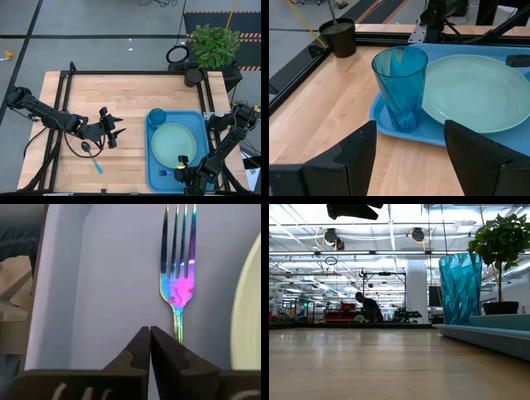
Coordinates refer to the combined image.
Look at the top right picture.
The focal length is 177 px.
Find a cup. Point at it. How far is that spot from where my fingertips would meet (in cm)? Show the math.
Where the fingertips would meet: pixel (408, 130), depth: about 11.0 cm
Cup: pixel (399, 87), depth: about 27.8 cm
Forward = object depth - fingertip depth = 27.8 - 11.0 = 16.8 cm
Right of the fingertips: about 0.1 cm
Down from the fingertips: about -3.8 cm
Total distance = sqrt(forward^2 + right^2 + down^2) = sqrt(16.8^2 + 0.1^2 + (-3.8)^2) = 17.2 cm
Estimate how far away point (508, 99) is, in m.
0.378
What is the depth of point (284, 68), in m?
2.228
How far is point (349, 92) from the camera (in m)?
0.486
